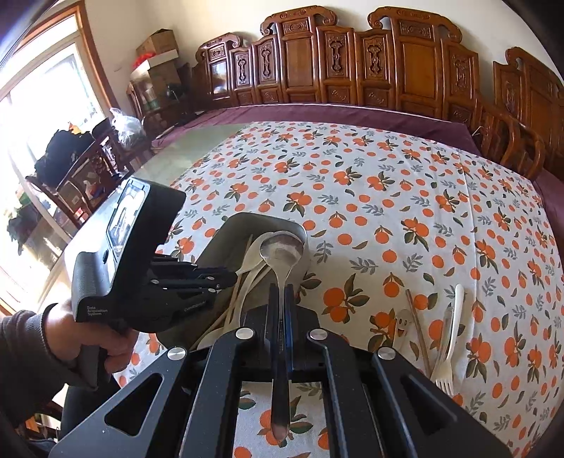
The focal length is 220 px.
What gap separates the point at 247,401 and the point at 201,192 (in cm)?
42.5

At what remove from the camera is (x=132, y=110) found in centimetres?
145.6

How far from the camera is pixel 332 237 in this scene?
1.027 ft

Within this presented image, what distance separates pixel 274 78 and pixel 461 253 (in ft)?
4.742

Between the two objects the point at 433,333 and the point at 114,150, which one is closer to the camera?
the point at 433,333

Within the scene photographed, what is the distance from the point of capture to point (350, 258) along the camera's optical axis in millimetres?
285

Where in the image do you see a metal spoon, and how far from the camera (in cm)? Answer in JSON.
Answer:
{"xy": [282, 248], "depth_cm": 15.2}

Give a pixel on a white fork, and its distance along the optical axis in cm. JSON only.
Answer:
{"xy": [454, 326], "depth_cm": 18.3}

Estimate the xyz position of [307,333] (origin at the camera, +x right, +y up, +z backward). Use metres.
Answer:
(0.011, -0.038, -0.080)

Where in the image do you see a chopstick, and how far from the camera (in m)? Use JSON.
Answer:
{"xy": [418, 329], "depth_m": 0.200}

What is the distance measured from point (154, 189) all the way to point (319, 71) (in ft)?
4.322

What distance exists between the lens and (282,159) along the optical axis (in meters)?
0.491

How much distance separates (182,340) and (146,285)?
14.3cm

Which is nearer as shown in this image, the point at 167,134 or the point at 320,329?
the point at 320,329

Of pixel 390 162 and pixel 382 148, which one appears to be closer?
pixel 390 162

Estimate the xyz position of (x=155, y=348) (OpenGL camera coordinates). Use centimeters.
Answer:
(-18.0, -16.0, -24.5)

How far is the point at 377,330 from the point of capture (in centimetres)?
21.4

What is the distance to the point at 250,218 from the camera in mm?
308

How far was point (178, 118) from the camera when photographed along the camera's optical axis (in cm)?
150.5

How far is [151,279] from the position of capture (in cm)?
14.9
